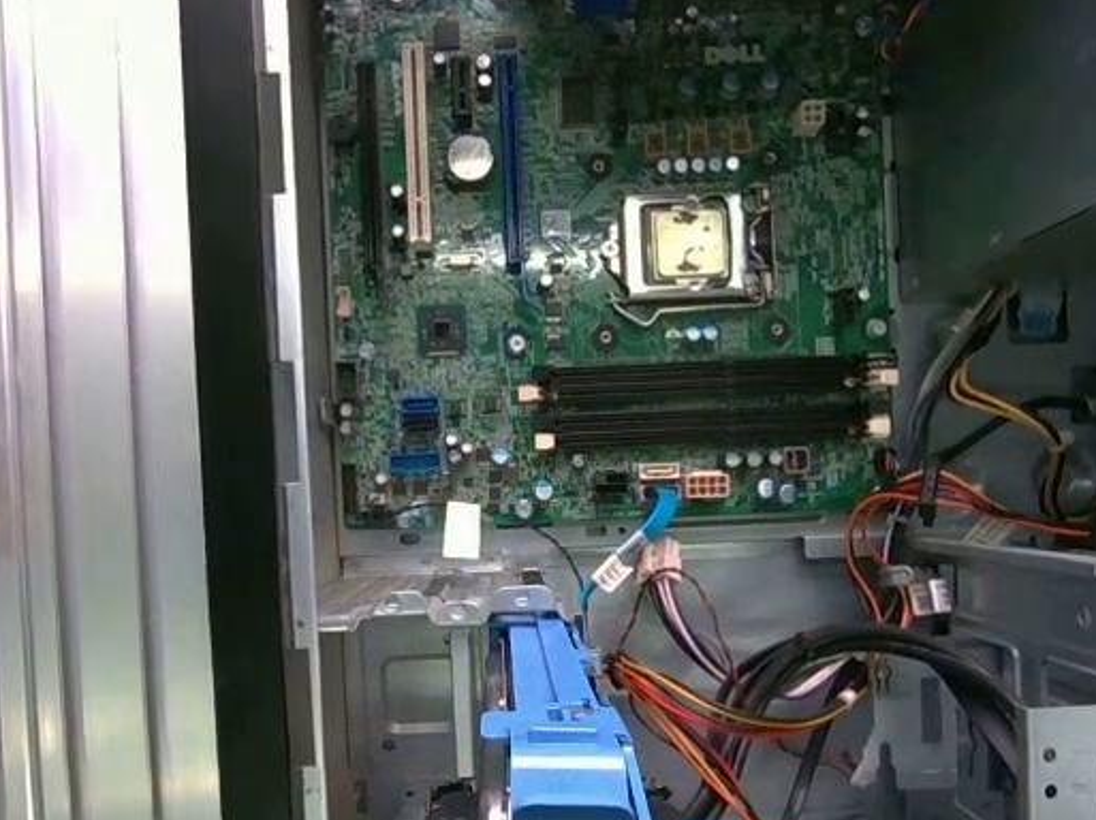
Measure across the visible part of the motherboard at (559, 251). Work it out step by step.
Real size ~ 24.5 cm
Edges: (330, 256), (886, 244)
Apparent size = sqrt((886 - 330)**2 + (256 - 244)**2) = 556 px
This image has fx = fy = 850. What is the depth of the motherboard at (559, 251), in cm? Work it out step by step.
Depth = focal length * real size / apparent size = 850 * 24.5 / 556 = 37.5 cm
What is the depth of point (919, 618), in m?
0.34
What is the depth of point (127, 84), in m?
0.39
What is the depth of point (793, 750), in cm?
38.6
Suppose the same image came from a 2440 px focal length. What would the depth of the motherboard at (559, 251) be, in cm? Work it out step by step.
Depth = focal length * real size / apparent size = 2440 * 24.5 / 556 = 107.5 cm
